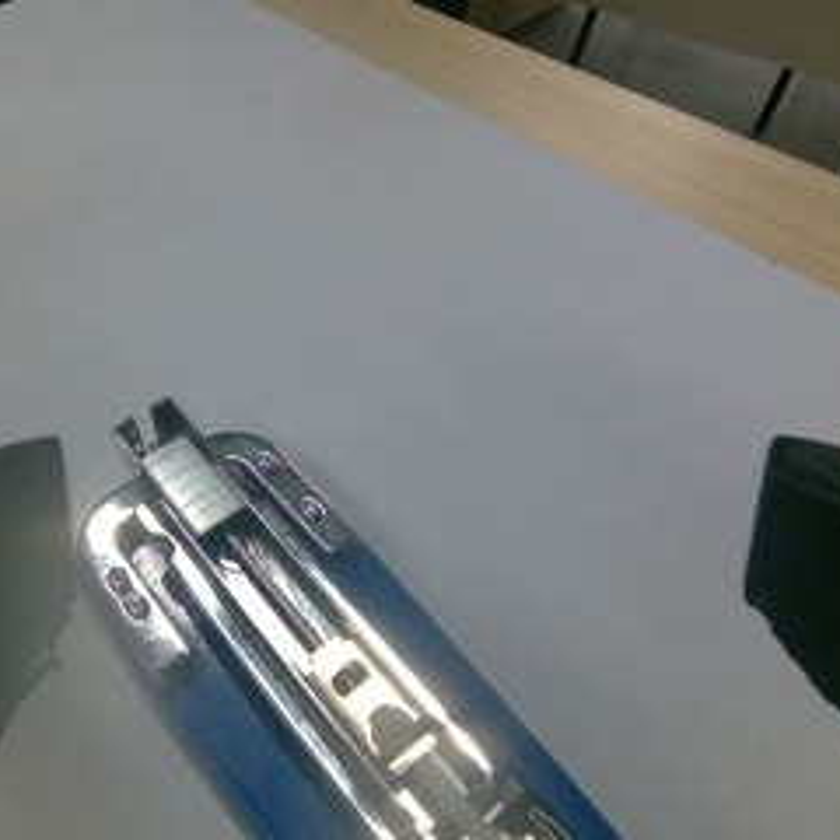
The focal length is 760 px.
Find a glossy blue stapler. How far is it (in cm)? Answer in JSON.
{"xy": [344, 726], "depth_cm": 13.0}
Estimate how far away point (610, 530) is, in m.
0.187
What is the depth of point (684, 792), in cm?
14.9
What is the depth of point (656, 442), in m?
0.204
